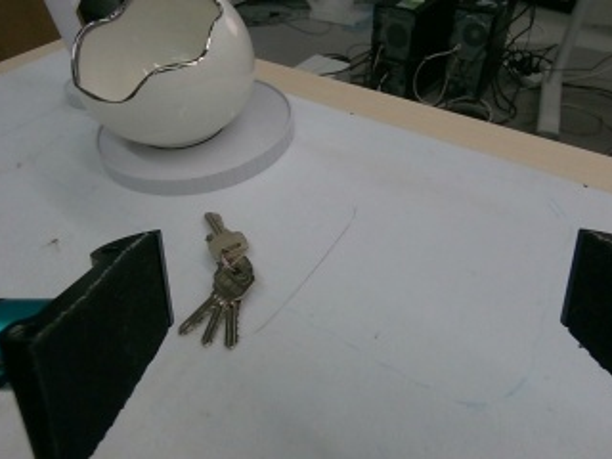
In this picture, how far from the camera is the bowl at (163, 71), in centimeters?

27 cm

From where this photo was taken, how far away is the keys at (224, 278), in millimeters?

248 mm

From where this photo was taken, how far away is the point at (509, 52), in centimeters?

171 cm

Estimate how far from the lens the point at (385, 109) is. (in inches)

17 in

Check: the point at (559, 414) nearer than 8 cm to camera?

no

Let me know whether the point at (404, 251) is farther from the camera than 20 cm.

yes

